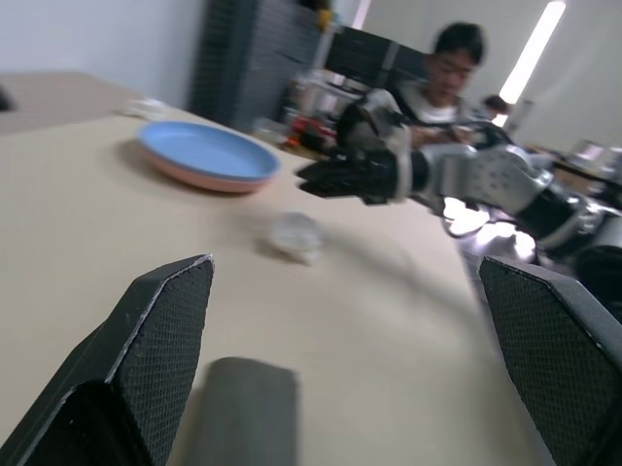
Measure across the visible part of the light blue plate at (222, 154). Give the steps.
Physical size ~ 18.8 cm
Opposite edges: (140, 134), (278, 168)
Size in the image = sqrt((278 - 140)**2 + (168 - 134)**2) = 142 px
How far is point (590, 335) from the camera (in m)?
0.063
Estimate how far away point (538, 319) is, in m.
0.076
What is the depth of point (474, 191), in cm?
40.3
